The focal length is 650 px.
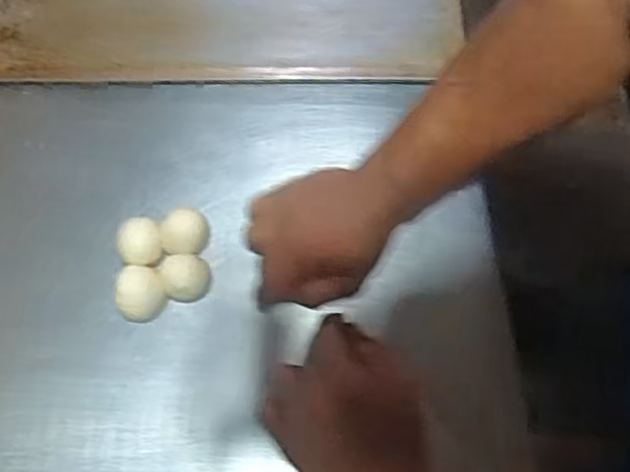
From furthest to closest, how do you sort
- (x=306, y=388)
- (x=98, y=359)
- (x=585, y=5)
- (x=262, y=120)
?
(x=262, y=120), (x=98, y=359), (x=306, y=388), (x=585, y=5)

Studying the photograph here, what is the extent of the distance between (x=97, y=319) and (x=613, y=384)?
0.443 meters

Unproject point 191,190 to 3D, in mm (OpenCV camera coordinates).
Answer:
(-106, -41, 553)

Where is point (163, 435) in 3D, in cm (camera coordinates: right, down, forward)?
(-11.2, 14.3, 49.8)

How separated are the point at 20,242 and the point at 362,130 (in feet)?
1.015

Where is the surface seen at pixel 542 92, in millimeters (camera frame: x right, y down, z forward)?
(145, -93, 411)

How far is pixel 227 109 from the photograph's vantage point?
0.566 metres

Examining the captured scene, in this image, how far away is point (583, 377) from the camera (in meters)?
0.607

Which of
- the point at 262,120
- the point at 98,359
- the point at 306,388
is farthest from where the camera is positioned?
the point at 262,120

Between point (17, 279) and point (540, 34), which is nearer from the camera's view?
point (540, 34)

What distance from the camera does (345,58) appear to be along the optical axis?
575 millimetres

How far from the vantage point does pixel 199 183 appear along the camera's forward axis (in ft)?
1.821

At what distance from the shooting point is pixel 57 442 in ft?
1.628

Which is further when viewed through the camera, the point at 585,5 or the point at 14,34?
the point at 14,34

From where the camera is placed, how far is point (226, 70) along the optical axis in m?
0.570

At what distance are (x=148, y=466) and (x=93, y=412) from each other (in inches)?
2.28

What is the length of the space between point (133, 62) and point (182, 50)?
46mm

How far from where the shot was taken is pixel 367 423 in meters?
0.450

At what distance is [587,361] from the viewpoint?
2.021 feet

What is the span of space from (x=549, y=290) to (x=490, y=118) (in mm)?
292

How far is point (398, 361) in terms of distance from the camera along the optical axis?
48.7cm

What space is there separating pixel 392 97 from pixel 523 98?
0.173m

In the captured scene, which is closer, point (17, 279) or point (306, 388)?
point (306, 388)
